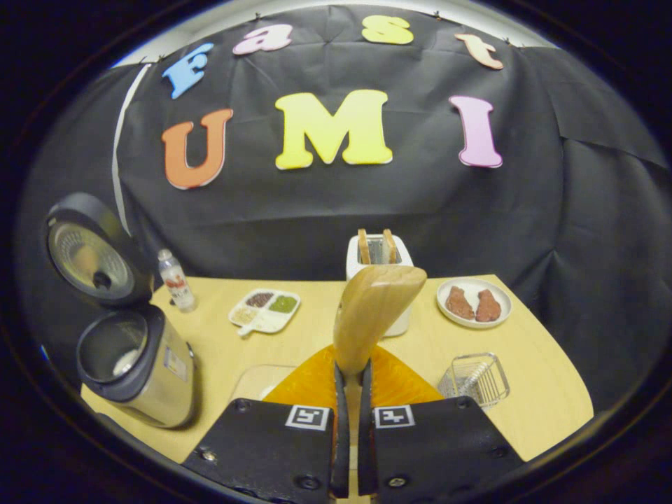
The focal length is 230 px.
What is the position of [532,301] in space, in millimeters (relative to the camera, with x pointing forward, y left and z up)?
(738, -929, -262)

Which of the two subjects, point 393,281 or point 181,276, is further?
point 181,276

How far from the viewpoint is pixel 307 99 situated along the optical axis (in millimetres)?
565

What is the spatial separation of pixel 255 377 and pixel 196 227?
638 mm

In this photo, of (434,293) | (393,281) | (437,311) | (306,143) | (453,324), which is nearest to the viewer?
(393,281)

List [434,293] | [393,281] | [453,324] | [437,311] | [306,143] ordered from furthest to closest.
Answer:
1. [306,143]
2. [434,293]
3. [437,311]
4. [453,324]
5. [393,281]

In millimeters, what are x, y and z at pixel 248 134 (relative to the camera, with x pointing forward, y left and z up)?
(608, 295, 438)

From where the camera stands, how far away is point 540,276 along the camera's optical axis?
27.26 inches

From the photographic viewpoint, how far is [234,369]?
35.4cm

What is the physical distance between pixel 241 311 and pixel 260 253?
280mm

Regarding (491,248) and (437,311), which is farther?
(491,248)

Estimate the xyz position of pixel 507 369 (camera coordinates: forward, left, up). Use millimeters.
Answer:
(274, -322, -252)

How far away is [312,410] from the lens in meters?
0.063

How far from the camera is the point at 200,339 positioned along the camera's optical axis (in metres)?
0.427

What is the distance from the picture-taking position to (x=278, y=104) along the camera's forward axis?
22.45 inches

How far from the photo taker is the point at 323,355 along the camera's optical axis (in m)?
0.122

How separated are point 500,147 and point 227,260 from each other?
3.559 feet

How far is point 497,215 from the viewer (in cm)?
63.8

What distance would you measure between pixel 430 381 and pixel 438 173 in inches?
25.36

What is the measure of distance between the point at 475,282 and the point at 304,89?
870mm

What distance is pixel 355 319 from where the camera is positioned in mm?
89

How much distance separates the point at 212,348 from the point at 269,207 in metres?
0.499
